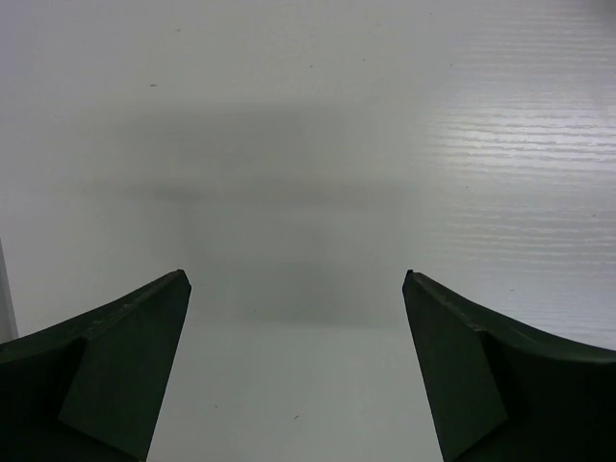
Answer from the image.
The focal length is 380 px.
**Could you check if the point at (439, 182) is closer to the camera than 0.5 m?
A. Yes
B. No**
A

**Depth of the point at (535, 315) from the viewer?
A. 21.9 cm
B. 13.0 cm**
A

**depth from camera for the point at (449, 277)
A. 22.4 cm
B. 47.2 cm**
A

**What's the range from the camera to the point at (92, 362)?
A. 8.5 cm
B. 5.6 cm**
A

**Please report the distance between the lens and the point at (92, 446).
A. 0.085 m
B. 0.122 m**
A

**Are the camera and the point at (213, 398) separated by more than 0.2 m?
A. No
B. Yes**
B

